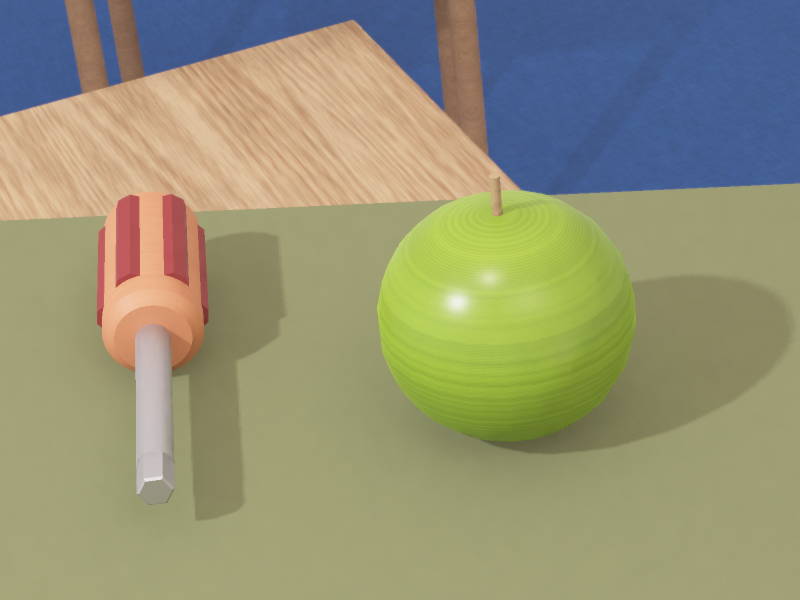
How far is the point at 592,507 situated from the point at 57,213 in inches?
31.41

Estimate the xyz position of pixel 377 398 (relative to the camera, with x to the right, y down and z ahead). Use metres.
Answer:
(-0.006, 0.024, 0.604)

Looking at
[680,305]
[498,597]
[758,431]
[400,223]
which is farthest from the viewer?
[400,223]

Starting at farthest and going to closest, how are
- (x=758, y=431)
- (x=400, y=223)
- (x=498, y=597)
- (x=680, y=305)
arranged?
(x=400, y=223) → (x=680, y=305) → (x=758, y=431) → (x=498, y=597)

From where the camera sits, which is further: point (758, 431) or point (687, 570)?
point (758, 431)

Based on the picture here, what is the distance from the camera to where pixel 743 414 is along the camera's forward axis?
0.584 metres

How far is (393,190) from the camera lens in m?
1.304

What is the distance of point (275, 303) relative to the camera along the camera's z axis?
25.40 inches

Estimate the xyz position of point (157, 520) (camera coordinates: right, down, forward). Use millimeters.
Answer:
(-57, 52, 571)

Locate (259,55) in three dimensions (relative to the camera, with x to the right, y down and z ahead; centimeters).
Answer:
(-8.4, -14.6, 145.3)

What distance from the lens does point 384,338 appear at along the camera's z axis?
1.873ft

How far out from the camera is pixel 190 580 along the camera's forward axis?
1.808 feet

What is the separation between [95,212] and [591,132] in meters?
1.657

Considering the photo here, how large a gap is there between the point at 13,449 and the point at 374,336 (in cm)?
9.7

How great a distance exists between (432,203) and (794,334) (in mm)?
120

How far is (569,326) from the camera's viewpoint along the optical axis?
1.808 ft

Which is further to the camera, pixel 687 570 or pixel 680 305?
pixel 680 305

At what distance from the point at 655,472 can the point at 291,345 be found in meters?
0.110

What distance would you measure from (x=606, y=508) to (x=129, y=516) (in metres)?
0.112

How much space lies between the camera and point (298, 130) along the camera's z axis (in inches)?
53.93

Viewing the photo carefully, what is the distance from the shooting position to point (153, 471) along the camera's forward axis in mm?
557

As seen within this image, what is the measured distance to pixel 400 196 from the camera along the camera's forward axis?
4.257 feet

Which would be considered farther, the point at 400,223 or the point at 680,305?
the point at 400,223
